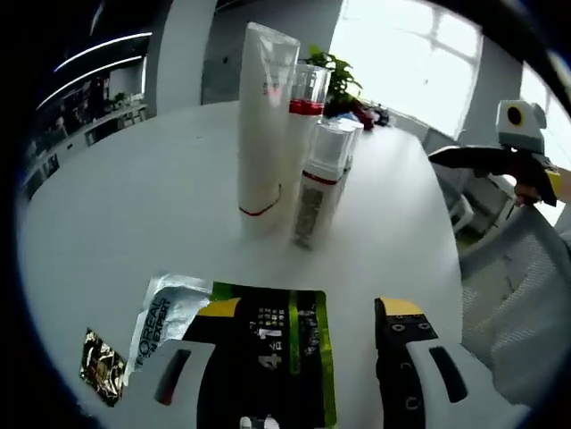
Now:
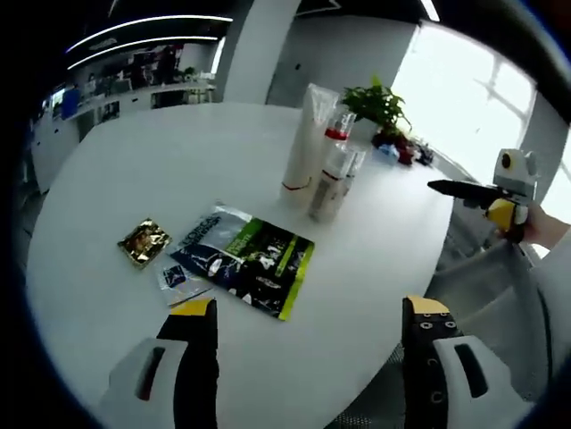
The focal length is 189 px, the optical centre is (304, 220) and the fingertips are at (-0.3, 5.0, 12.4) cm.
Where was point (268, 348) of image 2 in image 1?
out of view
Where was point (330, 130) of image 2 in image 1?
[296, 102]
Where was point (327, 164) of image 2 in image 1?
[309, 160]
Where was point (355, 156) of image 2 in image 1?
[352, 139]
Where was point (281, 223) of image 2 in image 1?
[260, 276]
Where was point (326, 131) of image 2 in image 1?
[290, 107]
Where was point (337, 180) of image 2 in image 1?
[334, 184]
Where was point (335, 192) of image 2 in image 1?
[332, 202]
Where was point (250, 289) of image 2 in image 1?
[267, 410]
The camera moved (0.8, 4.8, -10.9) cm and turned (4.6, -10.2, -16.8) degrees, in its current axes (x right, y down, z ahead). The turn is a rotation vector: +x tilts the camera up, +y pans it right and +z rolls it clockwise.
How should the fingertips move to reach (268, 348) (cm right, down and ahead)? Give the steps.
Same point in image 1: out of view, so can't triangulate
Depth ≈ 14.1 cm
Right of the camera ≈ -3.3 cm
Down from the camera ≈ 11.6 cm
From the fingertips = (right, down, depth) - fingertips = (-3.3, 11.6, 14.1) - (-0.3, 5.0, 12.4) = (-3.0, 6.6, 1.7) cm
Would closing now pinch that exact spot? no
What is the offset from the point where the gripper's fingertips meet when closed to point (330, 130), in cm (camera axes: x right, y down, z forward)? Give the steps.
Same point in image 1: (296, 102)
Lens distortion: significant, but it mostly cancels in the depth
Without the rotation = (296, 102) rotated by (-4.6, 10.2, 16.8) degrees = (361, 127)
Shift in x = 361 - 330 = 31 px
Pixels from centre = 361 - 304 = 57 px
Depth = (focal length · move right - pixels from centre · move ahead) / shift = (189 · 0.8 - 57 · (-10.9)) / 31 = (151.2 - (-621.3)) / 31 = 772.5 / 31 = 24.9 cm
Right of the camera ≈ 3.8 cm
Down from the camera ≈ -13.0 cm
From the fingertips = (right, down, depth) - fingertips = (3.8, -13.0, 24.9) - (-0.3, 5.0, 12.4) = (4.1, -18.0, 12.5) cm
Would closing now pinch that exact spot? no
